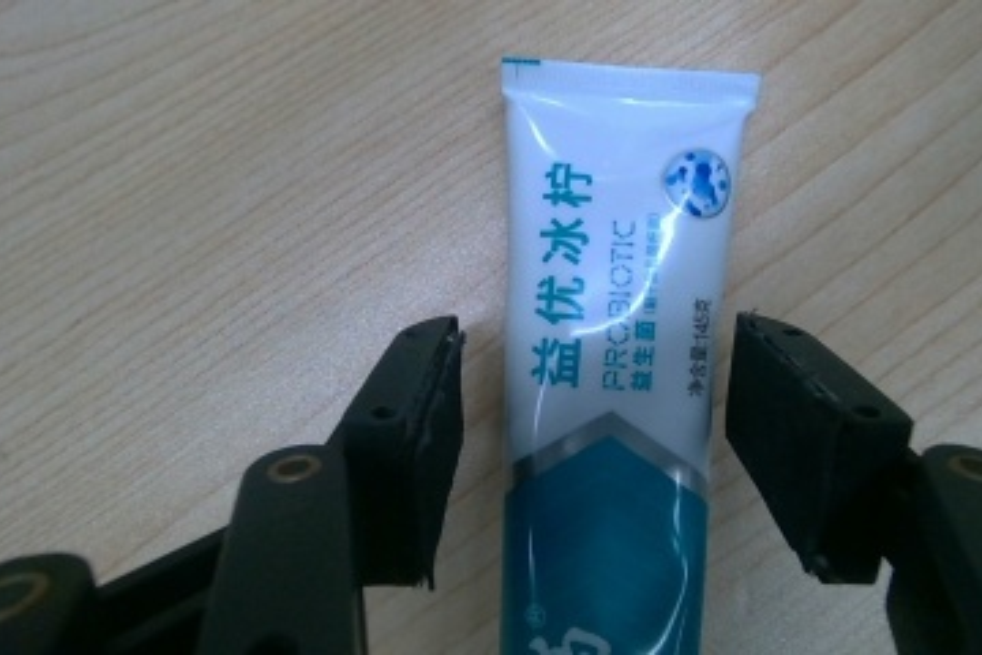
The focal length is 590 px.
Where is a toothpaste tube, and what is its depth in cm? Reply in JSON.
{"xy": [626, 135], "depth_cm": 10.3}
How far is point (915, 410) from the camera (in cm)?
11.3
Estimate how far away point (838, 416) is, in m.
0.07
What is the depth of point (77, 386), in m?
0.12
